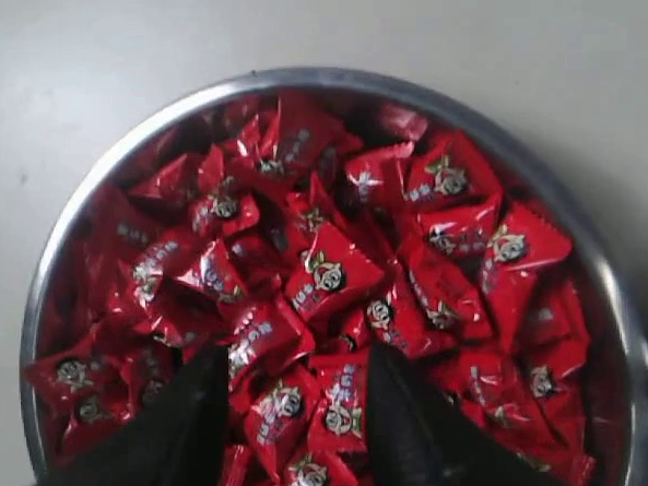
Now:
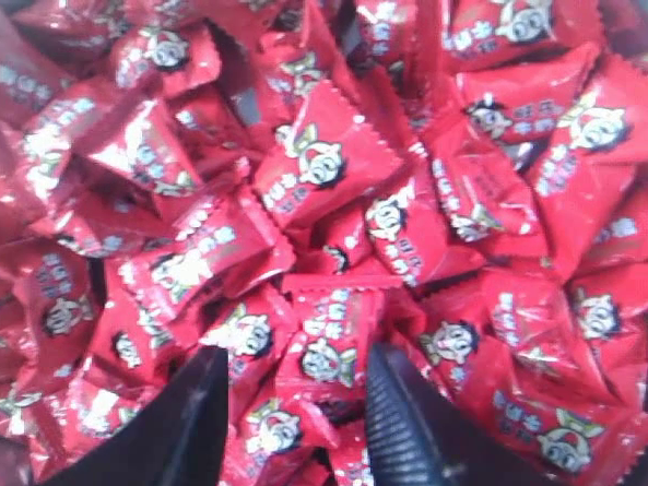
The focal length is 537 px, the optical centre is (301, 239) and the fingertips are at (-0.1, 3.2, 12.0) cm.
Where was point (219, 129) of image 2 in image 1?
[260, 256]
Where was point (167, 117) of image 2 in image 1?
[226, 250]
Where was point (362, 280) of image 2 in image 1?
[363, 357]
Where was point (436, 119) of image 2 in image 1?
[405, 244]
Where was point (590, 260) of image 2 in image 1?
[529, 339]
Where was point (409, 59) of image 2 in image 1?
[385, 205]
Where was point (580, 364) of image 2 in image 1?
[532, 417]
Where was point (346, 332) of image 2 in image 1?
[354, 395]
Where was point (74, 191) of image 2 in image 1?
[164, 302]
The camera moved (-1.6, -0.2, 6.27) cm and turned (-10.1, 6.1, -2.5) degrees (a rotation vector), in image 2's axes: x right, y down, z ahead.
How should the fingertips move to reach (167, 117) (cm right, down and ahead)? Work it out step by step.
In image 1: (226, 250)
Lens distortion: small
Without the rotation = (226, 250) rotated by (10.1, -6.1, 2.5) degrees = (167, 149)
Disparity in y = 149 − 117 = 32 px
Pixels from centre = 149 − 239 = -90 px
Depth = (focal length × move down − pixels from centre × move ahead) ÷ disparity = (537 × (-0.2) − (-90) × 6.27) ÷ 32 = (-107.4 − (-564.3)) ÷ 32 = 456.9 ÷ 32 = 14.3 cm
Right of the camera = (x − centre x) × depth ÷ focal length = (167 − 301) × 14.3 ÷ 537 = -3.6 cm
Down from the camera = (y − centre y) × depth ÷ focal length = (117 − 239) × 14.3 ÷ 537 = -3.2 cm
Offset = (right, down, depth) − fingertips = (-3.6, -3.2, 14.3) − (-0.1, 3.2, 12.0) = (-3.5, -6.4, 2.3) cm
If I closed now, would that point be between the fingertips? no
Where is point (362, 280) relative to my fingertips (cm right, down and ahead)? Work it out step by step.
In image 1: (363, 357)
Lens distortion: small
Without the rotation = (363, 357) rotated by (10.1, -6.1, 2.5) degrees = (302, 261)
Disparity in x = 302 − 362 = -60 px
Pixels from centre = 302 − 301 = 1 px
Depth = (focal length × move right − pixels from centre × move ahead) ÷ disparity = (537 × (-1.6) − 1 × 6.27) ÷ (-60) = (-859.2 − 6.27) ÷ (-60) = -865.47 ÷ (-60) = 14.4 cm
Right of the camera = (x − centre x) × depth ÷ focal length = (362 − 301) × 14.4 ÷ 537 = 1.6 cm
Down from the camera = (y − centre y) × depth ÷ focal length = (280 − 239) × 14.4 ÷ 537 = 1.1 cm
Offset = (right, down, depth) − fingertips = (1.6, 1.1, 14.4) − (-0.1, 3.2, 12.0) = (1.7, -2.1, 2.4) cm
If I closed now, would that point be between the fingertips? no
